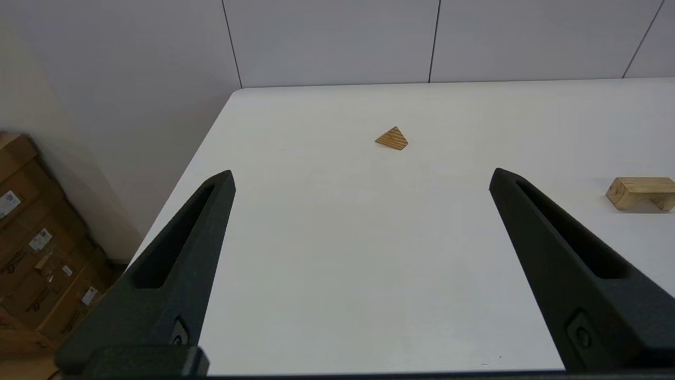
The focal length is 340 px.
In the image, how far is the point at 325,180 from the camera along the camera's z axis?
18.68 inches

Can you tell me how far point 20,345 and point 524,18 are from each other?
1.545 metres

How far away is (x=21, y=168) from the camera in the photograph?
876 millimetres

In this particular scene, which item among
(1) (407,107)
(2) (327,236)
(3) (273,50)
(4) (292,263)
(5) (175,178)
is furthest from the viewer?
(5) (175,178)

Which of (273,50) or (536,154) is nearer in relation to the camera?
(536,154)

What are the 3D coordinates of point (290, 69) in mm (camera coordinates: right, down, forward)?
(-108, -261, 709)

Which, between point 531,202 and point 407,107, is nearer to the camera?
point 531,202

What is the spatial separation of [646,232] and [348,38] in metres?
0.562

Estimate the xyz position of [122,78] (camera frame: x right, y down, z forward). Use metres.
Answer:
(-0.474, -0.250, 0.725)

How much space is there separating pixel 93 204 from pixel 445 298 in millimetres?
1137

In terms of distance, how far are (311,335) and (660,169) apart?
0.530m

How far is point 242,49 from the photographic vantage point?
68.2cm

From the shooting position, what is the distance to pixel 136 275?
0.075m

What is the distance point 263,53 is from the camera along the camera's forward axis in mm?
688

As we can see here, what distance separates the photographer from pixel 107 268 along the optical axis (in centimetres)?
123.2

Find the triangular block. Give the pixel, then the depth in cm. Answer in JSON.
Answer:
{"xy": [392, 139], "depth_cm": 55.1}

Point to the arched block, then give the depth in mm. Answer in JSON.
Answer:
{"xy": [640, 192], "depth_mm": 390}

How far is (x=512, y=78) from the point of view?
0.717m

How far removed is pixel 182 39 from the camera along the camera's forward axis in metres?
0.670
